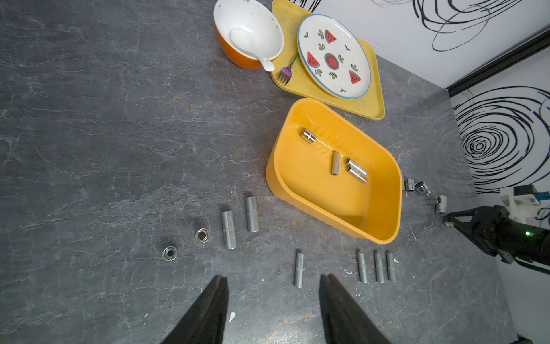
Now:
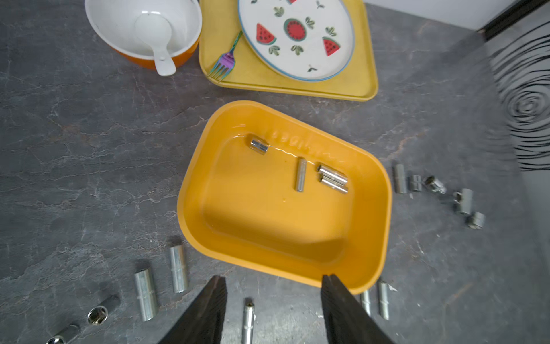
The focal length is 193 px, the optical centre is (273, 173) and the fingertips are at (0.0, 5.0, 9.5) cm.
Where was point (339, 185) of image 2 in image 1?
[361, 175]
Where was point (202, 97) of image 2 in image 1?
[268, 94]
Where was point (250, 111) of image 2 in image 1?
[315, 107]
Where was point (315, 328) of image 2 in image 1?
[344, 281]
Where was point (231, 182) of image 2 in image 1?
[288, 159]
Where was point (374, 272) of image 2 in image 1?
[393, 233]
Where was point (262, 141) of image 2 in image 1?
[312, 133]
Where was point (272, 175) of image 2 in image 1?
[315, 160]
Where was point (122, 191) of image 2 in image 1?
[212, 151]
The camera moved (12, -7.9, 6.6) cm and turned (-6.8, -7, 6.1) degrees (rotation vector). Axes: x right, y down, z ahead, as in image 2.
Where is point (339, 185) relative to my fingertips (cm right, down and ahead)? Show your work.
Same point in image 1: (361, 175)
Lens distortion: small
Corrected for the turn = (361, 175) rotated by (6.8, 7, -6.1) degrees = (391, 140)
Shift in x = 391 - 339 = 52 px
Pixels from centre = 391 - 273 = 118 px
Depth = (focal length * move right - pixels from centre * move ahead) / shift = (193 * 12 - 118 * 6.6) / 52 = (2316 - 778.8) / 52 = 1537.2 / 52 = 29.6 cm
Right of the camera ≈ 10.3 cm
Down from the camera ≈ 1.6 cm
From the fingertips = (right, down, depth) - fingertips = (10.3, 1.6, 29.6) - (0.0, 5.0, 9.5) = (10.3, -3.4, 20.1) cm
Is that point where the fingertips would close? no
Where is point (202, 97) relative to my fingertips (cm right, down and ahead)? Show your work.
Same point in image 1: (268, 94)
Lens distortion: small
Corrected for the turn = (268, 94) rotated by (6.8, 7, -6.1) degrees = (282, 65)
Shift in x = 282 - 202 = 80 px
Pixels from centre = 282 - 273 = 9 px
Depth = (focal length * move right - pixels from centre * move ahead) / shift = (193 * 12 - 9 * 6.6) / 80 = (2316 - 59.4) / 80 = 2256.6 / 80 = 28.2 cm
Right of the camera ≈ -10.4 cm
Down from the camera ≈ -10.5 cm
From the fingertips = (right, down, depth) - fingertips = (-10.4, -10.5, 28.2) - (0.0, 5.0, 9.5) = (-10.4, -15.5, 18.7) cm
Is that point where the fingertips would close? no
